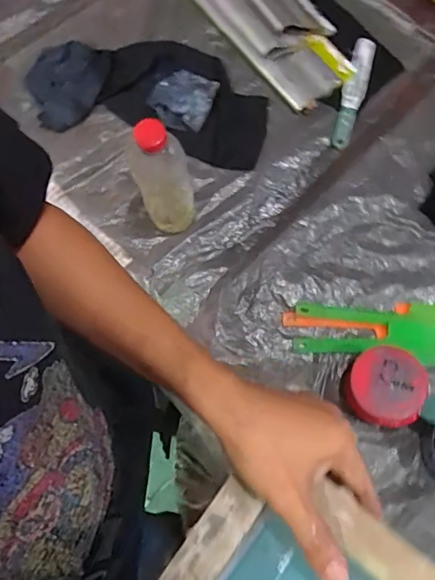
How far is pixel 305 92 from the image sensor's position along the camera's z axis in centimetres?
75.8

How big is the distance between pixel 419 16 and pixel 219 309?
24.93 inches

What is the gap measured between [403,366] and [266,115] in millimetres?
436

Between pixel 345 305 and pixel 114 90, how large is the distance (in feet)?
1.631

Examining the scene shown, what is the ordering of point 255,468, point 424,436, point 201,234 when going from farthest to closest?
1. point 201,234
2. point 424,436
3. point 255,468

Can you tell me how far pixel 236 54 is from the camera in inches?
30.79

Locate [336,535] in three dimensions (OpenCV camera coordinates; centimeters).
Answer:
(8.2, 16.4, 34.3)

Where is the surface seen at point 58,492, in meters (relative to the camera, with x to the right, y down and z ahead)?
(-0.102, 0.130, 0.345)

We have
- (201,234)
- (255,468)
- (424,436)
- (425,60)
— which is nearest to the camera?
(255,468)

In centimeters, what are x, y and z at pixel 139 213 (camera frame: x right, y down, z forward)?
(-11.3, -11.5, 72.8)

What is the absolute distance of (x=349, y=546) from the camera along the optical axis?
0.340m

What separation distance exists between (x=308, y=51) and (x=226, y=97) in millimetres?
159

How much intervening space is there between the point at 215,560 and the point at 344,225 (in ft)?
1.612

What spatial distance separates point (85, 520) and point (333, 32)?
790 mm

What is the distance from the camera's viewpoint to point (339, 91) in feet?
2.490

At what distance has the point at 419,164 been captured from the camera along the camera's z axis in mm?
730

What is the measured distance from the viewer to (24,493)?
30.9cm

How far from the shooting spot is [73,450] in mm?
358

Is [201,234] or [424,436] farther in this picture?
[201,234]

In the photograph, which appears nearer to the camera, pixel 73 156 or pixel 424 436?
pixel 424 436

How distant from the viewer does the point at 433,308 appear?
26.52 inches

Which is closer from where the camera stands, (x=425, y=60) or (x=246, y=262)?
(x=246, y=262)

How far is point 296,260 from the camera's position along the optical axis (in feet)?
2.301
